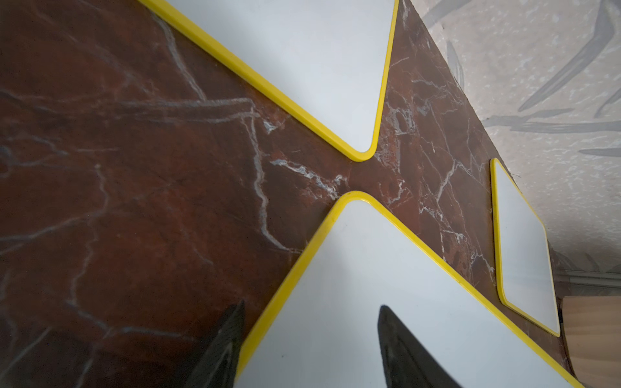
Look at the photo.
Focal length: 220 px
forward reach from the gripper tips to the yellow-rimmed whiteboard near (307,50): 11.0 cm.
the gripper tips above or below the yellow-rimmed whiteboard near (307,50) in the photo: Below.
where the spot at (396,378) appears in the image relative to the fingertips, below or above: Below.
